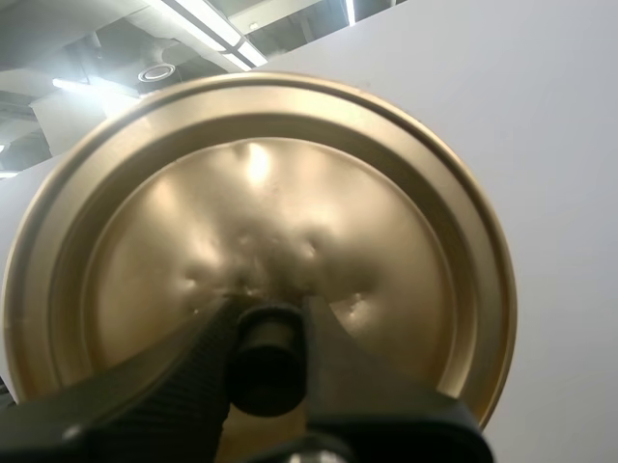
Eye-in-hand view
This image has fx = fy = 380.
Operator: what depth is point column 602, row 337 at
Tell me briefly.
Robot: Maybe 0.303 metres.
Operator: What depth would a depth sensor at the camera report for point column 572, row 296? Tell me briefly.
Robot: I'd estimate 0.314 metres.
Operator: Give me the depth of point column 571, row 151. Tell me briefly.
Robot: It's about 0.299 metres away.
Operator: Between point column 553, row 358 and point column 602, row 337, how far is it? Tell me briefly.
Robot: Somewhere around 0.040 metres.
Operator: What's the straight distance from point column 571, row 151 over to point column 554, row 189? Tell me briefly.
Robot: approx 0.032 metres
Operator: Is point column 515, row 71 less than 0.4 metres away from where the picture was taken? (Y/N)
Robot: Y
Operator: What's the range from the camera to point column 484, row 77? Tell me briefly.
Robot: Its depth is about 0.287 metres.
